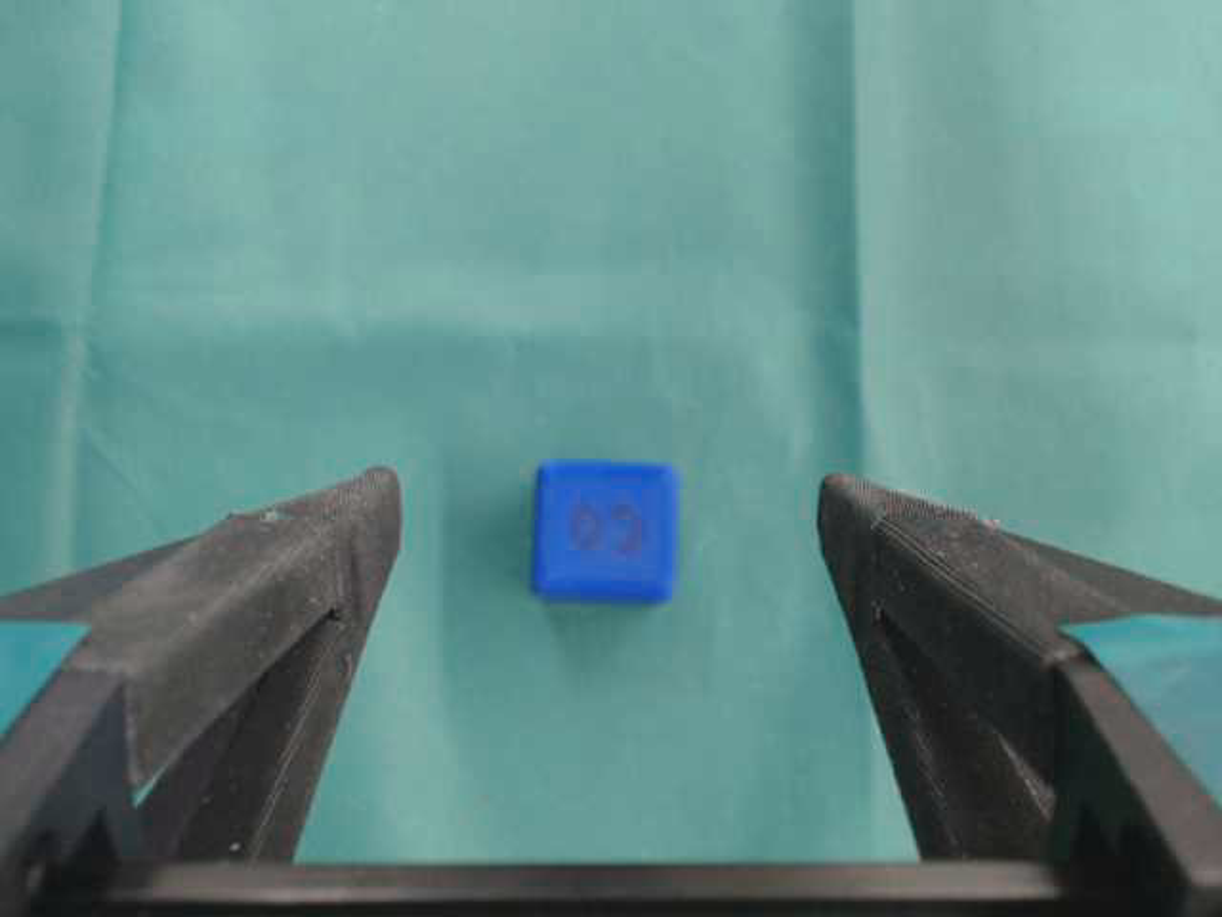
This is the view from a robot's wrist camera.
The estimated width of the blue block is 0.04 m.
